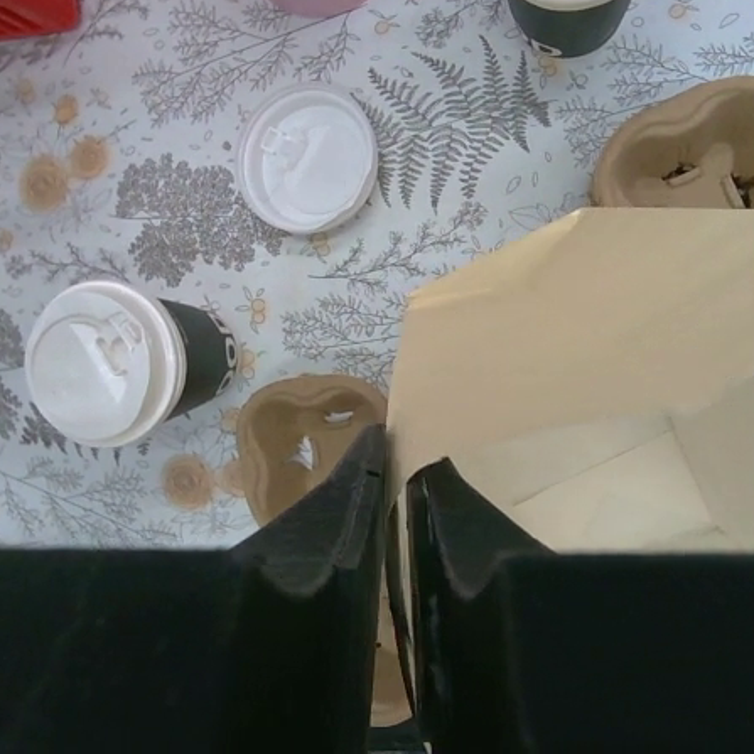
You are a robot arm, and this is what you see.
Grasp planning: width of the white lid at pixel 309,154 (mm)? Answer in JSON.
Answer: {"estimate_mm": 91}
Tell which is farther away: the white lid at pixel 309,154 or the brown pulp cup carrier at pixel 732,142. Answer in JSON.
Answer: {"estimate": "white lid"}
